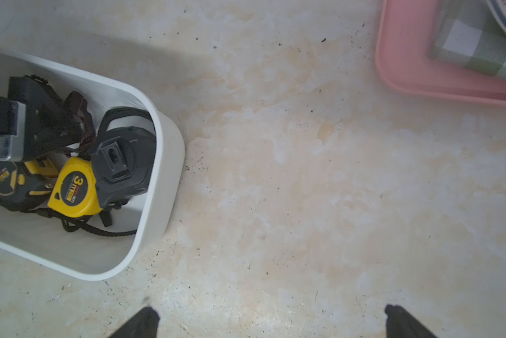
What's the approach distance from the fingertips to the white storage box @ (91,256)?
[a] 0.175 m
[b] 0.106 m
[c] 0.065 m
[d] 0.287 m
b
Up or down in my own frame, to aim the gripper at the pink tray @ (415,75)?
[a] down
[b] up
b
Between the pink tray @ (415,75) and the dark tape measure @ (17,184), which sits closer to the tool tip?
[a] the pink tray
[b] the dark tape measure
a
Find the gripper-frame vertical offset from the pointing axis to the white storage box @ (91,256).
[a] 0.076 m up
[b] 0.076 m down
b
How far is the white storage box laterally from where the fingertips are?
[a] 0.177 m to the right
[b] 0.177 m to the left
b
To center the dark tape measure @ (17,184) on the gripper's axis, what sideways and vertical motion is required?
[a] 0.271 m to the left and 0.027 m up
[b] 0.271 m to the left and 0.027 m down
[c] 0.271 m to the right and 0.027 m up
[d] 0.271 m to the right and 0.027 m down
b
